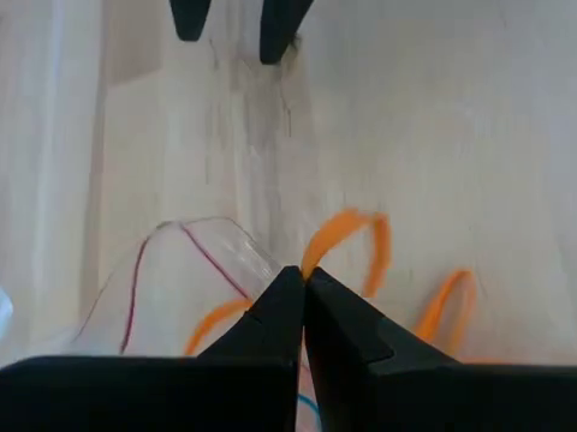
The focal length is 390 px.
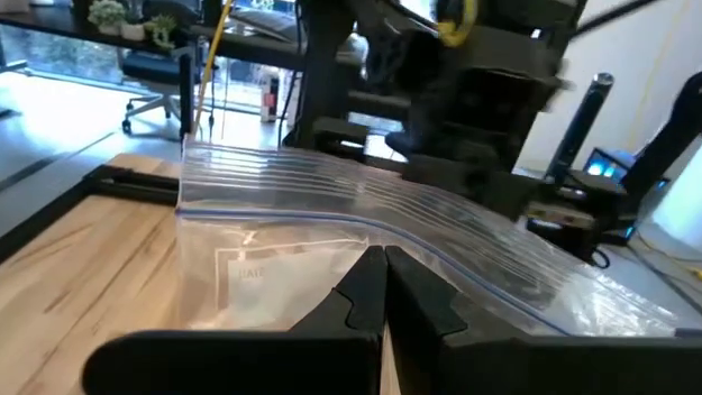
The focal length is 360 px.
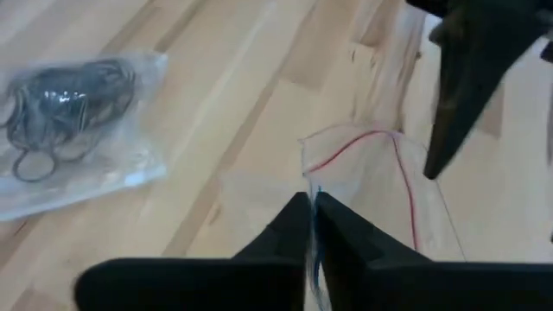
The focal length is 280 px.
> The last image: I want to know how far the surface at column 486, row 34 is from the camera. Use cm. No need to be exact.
12 centimeters.
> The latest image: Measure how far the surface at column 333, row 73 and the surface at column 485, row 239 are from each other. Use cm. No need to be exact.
About 20 centimeters, straight-line.
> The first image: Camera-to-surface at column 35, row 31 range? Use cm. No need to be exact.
About 28 centimeters.
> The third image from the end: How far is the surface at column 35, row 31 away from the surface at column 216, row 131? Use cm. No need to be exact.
About 19 centimeters apart.
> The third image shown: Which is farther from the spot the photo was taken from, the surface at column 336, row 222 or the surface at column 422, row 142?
The surface at column 422, row 142.
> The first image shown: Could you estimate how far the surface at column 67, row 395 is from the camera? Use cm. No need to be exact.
It's 3 centimeters away.
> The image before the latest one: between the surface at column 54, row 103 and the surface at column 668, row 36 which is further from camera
The surface at column 54, row 103, it's more distant.
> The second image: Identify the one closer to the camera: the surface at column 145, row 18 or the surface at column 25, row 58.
It's the surface at column 145, row 18.
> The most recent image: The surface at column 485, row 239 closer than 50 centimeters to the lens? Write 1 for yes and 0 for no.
1
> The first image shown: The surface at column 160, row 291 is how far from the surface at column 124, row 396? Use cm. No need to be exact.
17 centimeters
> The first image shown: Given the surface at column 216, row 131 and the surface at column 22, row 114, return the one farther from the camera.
I'd go with the surface at column 22, row 114.
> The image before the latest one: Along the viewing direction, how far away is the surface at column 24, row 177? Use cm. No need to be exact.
Approximately 194 centimeters.
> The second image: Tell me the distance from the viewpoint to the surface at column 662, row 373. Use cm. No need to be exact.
Approximately 3 centimeters.
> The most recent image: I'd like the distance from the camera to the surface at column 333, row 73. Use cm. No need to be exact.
Looks like 29 centimeters.
